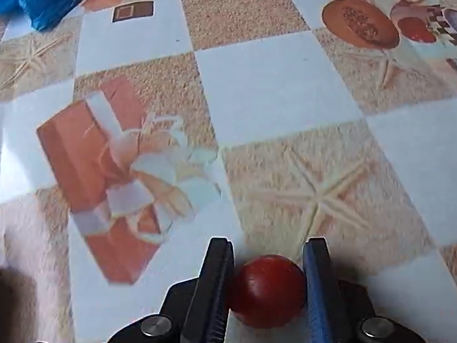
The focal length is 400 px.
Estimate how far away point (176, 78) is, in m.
0.185
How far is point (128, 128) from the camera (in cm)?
16.5
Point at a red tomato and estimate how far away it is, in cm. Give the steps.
Pixel: (269, 288)
Opposite edges: (242, 266), (294, 318)
Span in pixels = √((294 - 242)² + (318 - 266)²) = 74 px
True span ≈ 2.2 cm
Depth = focal length · true span / span in pixels = 400 · 2.2 / 74 = 11.9 cm
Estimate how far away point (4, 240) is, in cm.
13.0
